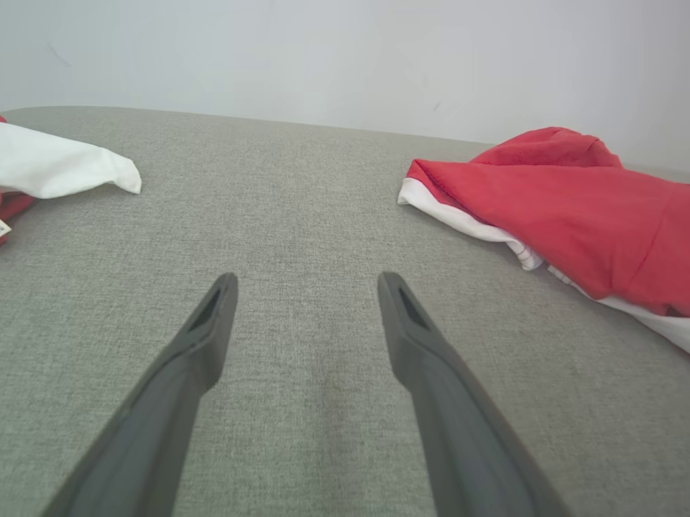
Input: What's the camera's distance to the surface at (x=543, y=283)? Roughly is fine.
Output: 9 in.
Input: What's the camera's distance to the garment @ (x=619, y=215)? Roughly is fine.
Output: 9 in.
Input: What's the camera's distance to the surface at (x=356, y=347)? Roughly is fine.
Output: 7 in.
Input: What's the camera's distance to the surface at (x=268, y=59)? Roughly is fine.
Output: 21 in.
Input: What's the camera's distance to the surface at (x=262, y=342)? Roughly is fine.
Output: 7 in.
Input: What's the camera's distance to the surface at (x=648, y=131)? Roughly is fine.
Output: 28 in.
